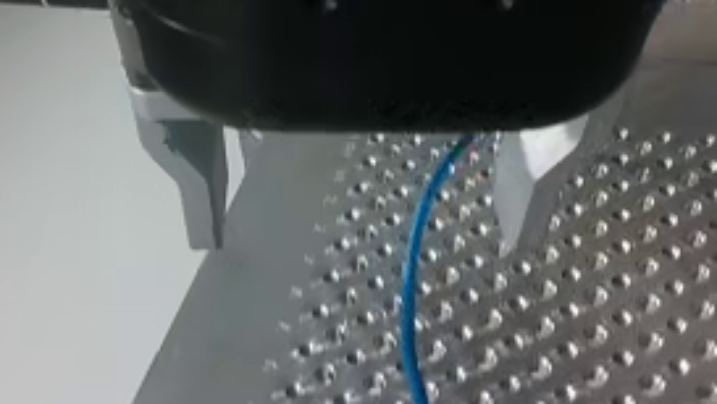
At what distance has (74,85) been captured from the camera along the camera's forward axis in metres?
1.681

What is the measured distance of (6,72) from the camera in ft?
5.700

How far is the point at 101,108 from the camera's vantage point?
1.619 m

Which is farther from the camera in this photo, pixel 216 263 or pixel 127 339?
pixel 127 339

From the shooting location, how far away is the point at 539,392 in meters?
0.307

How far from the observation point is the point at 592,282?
34.5cm

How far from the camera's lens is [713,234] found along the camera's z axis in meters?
0.361

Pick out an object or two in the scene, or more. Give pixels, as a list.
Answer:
- blue cable (413, 292)

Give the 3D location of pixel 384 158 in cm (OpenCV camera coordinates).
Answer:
(1.3, -2.2, 41.0)

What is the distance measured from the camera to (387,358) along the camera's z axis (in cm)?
31.4

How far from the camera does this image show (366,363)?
312 millimetres

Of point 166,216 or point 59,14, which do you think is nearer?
point 166,216

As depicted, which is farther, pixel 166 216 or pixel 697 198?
pixel 166 216

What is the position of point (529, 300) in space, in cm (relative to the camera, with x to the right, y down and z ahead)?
(7.0, 4.1, 33.8)

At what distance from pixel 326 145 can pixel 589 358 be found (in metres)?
0.173

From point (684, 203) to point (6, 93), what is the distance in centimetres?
160.4

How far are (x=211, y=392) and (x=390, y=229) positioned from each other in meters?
0.112

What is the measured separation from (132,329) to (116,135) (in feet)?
1.605
